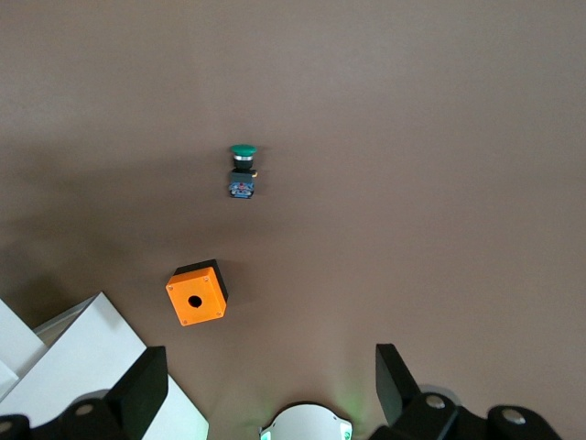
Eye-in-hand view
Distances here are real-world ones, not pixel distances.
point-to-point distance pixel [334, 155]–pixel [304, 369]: 41.7 cm
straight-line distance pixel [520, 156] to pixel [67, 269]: 77.9 cm
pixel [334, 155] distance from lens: 55.7 cm
